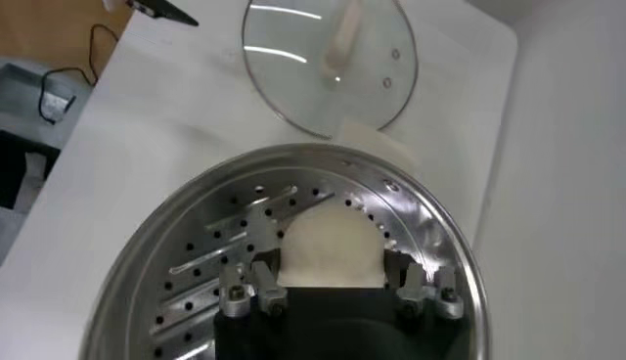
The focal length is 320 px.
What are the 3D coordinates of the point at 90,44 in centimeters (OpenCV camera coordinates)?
(-70.2, -42.5, 98.5)

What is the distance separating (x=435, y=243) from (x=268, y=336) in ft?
0.611

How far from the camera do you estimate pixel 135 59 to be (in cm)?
41.5

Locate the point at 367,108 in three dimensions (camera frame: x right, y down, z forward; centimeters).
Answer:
(7.6, -11.0, 48.1)

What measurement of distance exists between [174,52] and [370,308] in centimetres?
42.3

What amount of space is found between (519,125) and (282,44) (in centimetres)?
40.6

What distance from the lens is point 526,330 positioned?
1.292ft

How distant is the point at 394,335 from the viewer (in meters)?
0.132

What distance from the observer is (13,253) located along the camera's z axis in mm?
358

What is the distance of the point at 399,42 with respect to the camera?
51.0 centimetres

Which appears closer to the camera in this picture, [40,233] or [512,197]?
[40,233]

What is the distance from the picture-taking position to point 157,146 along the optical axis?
0.408 m

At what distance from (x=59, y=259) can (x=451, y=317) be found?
42.4cm

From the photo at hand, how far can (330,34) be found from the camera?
0.484m

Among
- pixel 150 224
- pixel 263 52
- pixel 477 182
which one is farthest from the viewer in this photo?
pixel 477 182

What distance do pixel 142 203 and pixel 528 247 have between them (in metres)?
0.509

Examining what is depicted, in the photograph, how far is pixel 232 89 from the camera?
0.440 m

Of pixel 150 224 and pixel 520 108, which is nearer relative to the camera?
pixel 150 224

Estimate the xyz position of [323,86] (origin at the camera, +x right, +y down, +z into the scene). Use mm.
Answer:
(10, -139, 470)

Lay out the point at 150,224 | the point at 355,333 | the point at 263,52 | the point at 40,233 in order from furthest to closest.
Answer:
the point at 263,52
the point at 40,233
the point at 150,224
the point at 355,333

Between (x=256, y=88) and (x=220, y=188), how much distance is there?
0.234 meters

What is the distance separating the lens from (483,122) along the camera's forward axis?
21.26 inches

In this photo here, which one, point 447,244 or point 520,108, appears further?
point 520,108
